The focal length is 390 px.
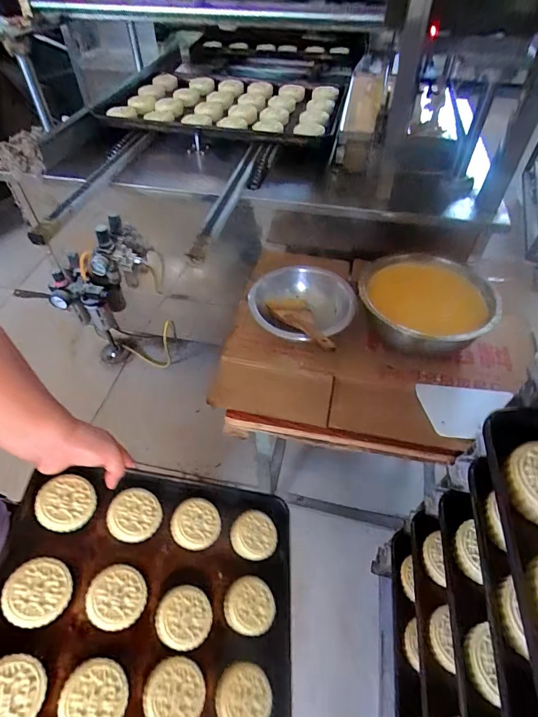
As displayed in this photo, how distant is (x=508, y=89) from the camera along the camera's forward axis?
2.501ft

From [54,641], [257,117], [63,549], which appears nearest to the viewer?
[54,641]

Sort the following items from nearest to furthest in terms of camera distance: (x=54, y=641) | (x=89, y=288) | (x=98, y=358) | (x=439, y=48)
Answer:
(x=54, y=641) < (x=439, y=48) < (x=89, y=288) < (x=98, y=358)

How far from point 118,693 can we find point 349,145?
101.7 centimetres

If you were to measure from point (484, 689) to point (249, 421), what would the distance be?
40.4cm

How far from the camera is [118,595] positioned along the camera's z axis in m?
0.502

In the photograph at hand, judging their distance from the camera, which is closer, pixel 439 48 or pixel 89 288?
pixel 439 48

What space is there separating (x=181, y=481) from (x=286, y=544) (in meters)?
0.212

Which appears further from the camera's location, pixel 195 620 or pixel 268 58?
pixel 268 58

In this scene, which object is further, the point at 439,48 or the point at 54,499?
the point at 439,48

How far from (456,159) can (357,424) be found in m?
0.613

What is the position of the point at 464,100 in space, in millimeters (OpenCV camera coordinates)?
(564, -744, 1137)

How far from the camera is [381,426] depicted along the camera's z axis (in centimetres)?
59.4

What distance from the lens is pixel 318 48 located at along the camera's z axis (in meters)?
1.417

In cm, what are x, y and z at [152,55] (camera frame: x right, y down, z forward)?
(-39.4, -103.0, 133.7)

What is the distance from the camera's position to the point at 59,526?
0.519 meters

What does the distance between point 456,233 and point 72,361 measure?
127.9 cm

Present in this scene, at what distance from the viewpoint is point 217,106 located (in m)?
1.033

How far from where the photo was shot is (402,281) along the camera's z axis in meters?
0.728

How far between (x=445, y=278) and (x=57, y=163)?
85.1 centimetres

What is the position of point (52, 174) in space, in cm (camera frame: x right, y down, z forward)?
(-47.1, -40.0, 85.7)

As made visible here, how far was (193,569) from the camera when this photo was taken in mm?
577

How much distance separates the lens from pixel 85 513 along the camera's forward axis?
537 millimetres
